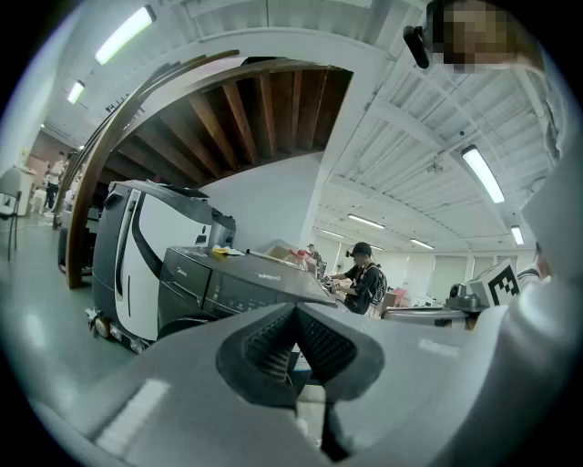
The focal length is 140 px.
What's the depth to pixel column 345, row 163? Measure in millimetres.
1987 millimetres
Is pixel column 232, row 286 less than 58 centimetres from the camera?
Yes
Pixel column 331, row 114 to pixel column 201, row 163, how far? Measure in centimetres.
159.3 centimetres
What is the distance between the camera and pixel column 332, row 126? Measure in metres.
1.349 metres
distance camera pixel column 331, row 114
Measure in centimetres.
118.4 centimetres
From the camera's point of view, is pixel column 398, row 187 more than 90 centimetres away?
Yes
